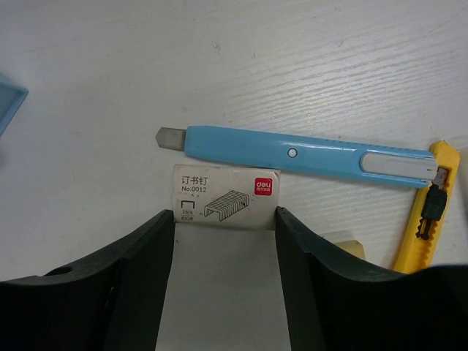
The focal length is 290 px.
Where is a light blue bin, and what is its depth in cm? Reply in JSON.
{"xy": [12, 95], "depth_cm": 16.7}
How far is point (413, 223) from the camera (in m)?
0.145
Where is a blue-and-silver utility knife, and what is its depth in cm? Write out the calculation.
Pixel: (395, 166)
Edges: (156, 137), (436, 171)
Apparent size = sqrt((436 - 156)**2 + (171 - 137)**2) = 282 px
True size ~ 14.5 cm
Depth = focal length * true size / apparent size = 290 * 14.5 / 282 = 14.9 cm
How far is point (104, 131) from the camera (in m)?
0.169
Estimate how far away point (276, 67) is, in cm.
15.6
